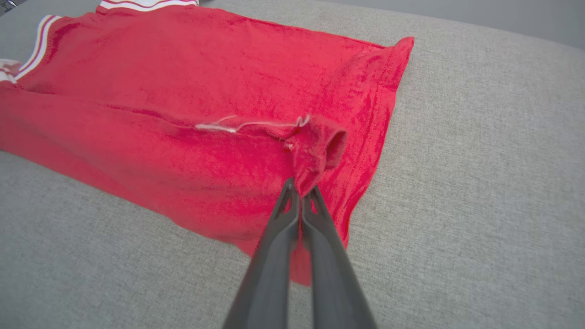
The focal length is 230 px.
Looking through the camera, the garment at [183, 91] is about 22.0 cm away.
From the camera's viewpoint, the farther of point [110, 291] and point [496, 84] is point [496, 84].
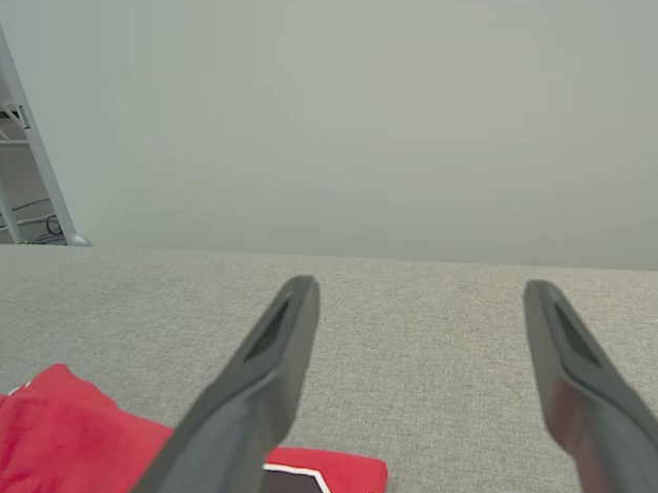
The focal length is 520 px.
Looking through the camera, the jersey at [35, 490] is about 23.6 cm away.
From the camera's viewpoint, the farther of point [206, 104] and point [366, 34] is point [206, 104].
